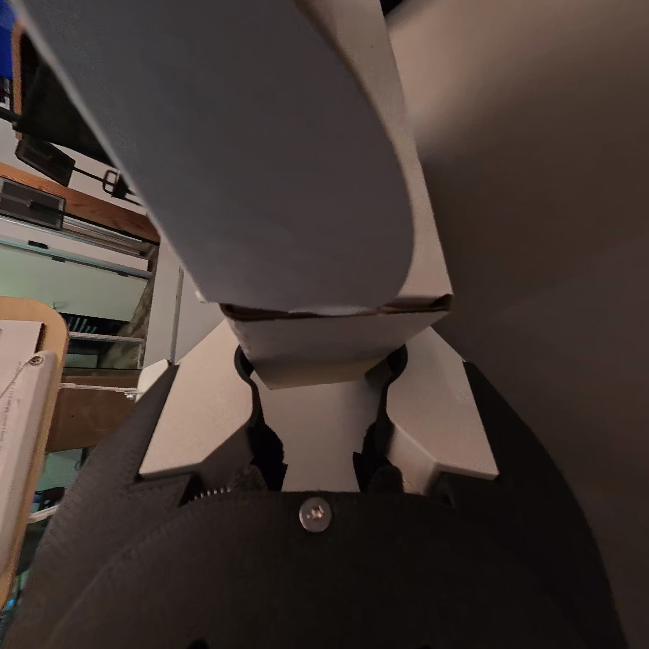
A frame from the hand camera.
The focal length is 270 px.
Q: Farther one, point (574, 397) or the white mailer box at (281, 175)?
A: Point (574, 397)
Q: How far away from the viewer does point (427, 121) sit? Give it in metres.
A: Roughly 0.159 metres
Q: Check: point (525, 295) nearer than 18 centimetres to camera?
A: Yes
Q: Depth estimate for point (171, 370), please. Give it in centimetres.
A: Roughly 8.8 centimetres
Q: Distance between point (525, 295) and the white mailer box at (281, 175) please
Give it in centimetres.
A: Roughly 11.4 centimetres
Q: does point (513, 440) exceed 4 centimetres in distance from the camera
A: Yes
